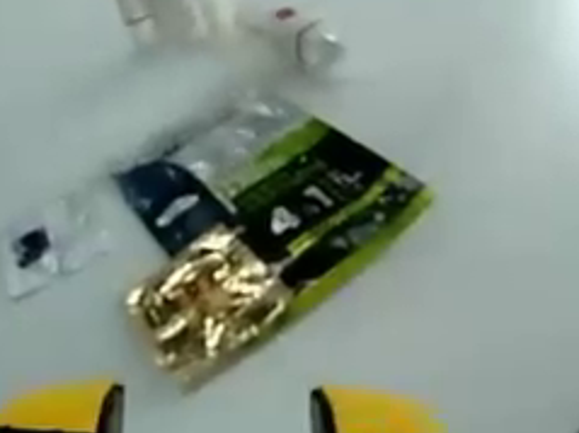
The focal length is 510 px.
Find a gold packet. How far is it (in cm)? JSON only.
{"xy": [214, 298], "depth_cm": 21.9}
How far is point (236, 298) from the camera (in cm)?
21.6
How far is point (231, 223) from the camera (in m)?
0.25
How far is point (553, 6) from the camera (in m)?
0.35
